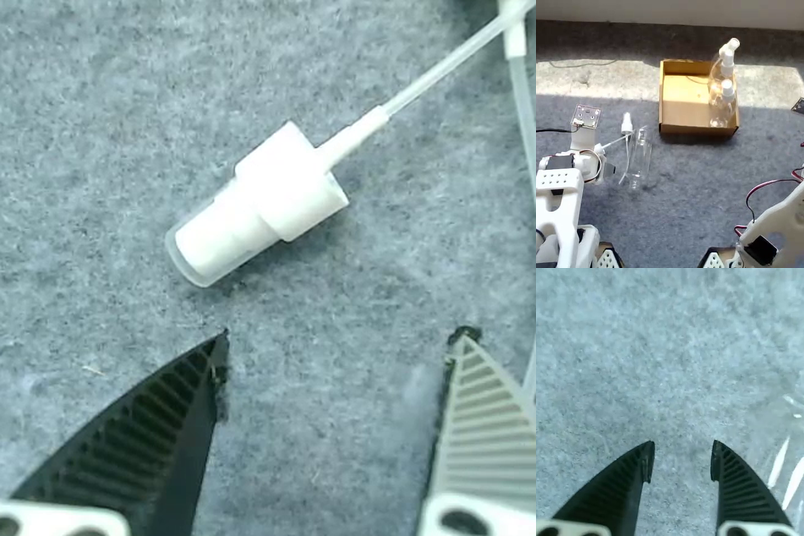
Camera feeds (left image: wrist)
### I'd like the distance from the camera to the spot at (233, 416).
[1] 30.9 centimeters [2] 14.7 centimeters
[2]

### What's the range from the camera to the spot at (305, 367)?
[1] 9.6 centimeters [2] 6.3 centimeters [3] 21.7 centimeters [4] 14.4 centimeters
[4]

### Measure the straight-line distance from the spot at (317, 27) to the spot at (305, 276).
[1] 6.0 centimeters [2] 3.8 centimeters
[1]

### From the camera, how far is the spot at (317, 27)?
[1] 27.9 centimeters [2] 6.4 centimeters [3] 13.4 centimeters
[3]

